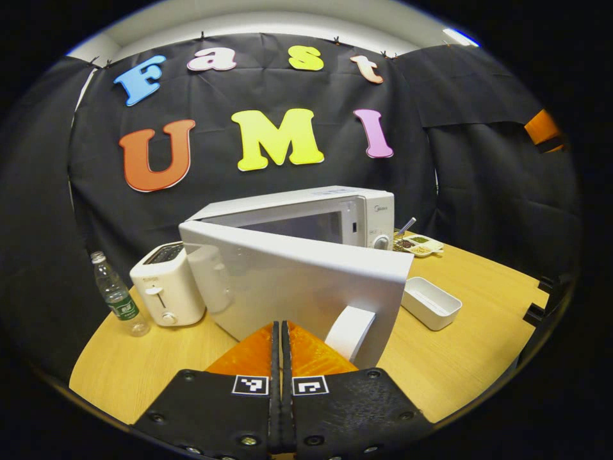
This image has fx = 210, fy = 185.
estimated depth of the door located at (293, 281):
151 mm
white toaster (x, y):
(168, 284)
